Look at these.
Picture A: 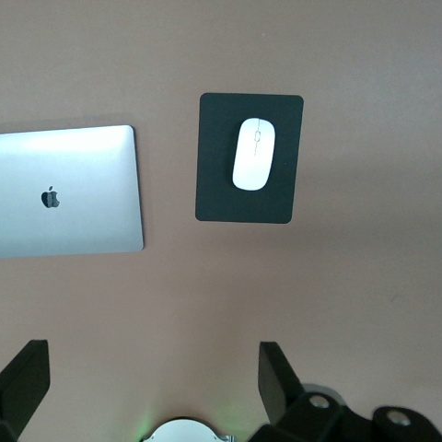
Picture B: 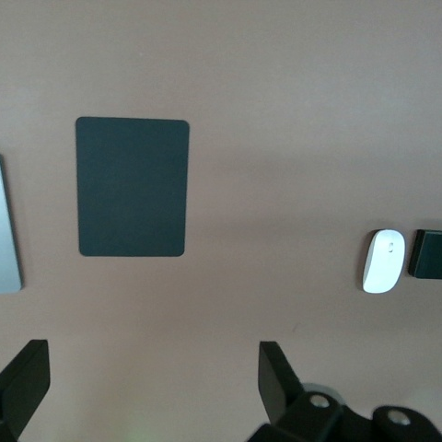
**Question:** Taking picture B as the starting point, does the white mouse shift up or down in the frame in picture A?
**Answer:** Up

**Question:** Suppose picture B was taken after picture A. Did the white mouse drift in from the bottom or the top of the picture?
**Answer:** The top

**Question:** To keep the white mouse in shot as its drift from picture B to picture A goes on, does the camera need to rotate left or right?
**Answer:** Left

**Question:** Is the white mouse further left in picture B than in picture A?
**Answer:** No

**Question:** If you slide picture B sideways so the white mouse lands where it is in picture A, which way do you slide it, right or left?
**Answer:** Left

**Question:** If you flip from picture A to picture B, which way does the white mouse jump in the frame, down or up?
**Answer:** Down

